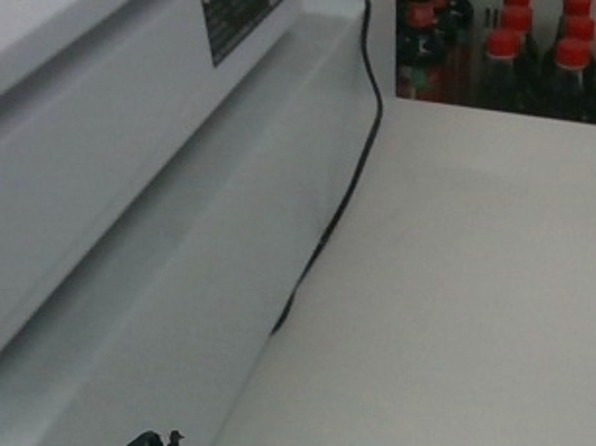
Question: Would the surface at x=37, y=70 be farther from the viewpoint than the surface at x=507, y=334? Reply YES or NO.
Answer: NO

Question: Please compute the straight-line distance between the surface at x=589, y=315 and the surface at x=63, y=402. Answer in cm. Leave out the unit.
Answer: 28.0

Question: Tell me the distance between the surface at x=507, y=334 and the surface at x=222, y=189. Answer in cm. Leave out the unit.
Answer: 17.4

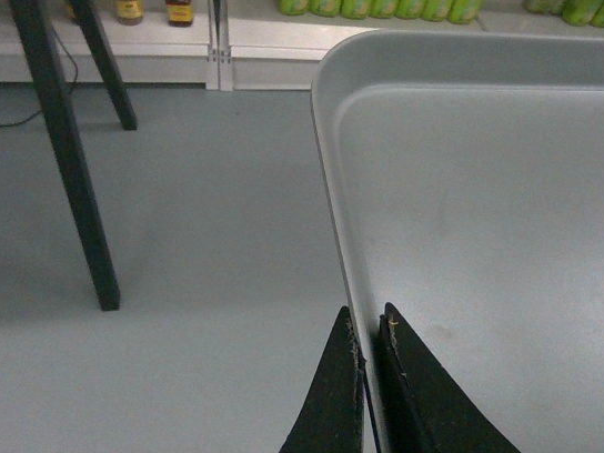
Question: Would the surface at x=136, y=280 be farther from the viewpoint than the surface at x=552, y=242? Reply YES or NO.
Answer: YES

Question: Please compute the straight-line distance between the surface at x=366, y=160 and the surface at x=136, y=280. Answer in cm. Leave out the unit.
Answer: 99.2

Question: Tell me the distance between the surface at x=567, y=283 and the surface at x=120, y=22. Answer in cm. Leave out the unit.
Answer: 147.0

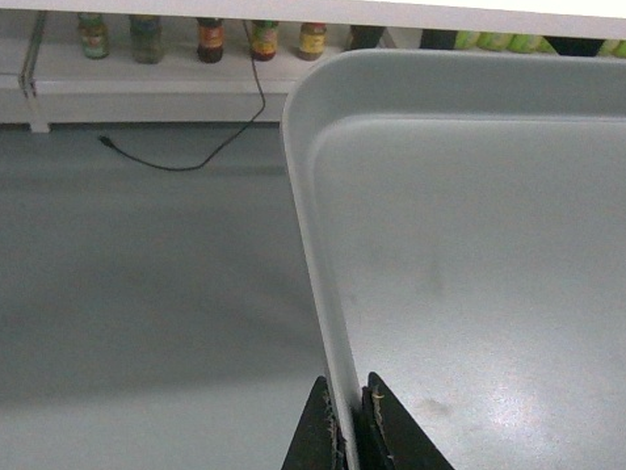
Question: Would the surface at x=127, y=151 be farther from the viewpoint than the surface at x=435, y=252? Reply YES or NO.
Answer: YES

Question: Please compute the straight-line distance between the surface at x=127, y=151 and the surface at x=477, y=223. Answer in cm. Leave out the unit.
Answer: 136.5

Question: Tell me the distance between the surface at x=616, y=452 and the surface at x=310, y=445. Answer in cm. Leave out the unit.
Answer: 7.3

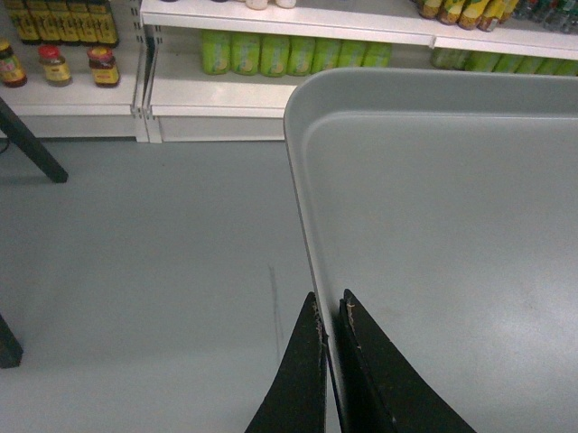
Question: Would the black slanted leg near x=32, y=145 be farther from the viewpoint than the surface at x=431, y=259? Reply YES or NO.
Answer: YES

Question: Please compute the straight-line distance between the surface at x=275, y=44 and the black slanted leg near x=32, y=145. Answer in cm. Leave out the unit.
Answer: 80.5

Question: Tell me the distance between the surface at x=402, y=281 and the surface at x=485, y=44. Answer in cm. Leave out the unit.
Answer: 141.3

